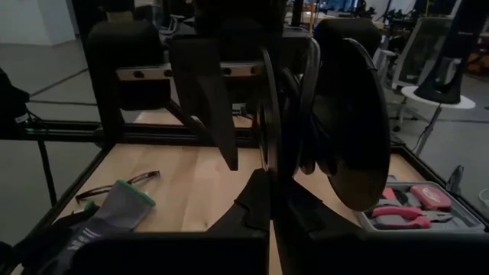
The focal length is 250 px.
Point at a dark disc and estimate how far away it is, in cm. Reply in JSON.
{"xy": [350, 113], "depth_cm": 11.6}
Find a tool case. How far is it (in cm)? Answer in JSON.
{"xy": [464, 222], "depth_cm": 40.9}
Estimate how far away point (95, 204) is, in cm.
40.7
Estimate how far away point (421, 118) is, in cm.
267.5
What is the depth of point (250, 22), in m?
0.172
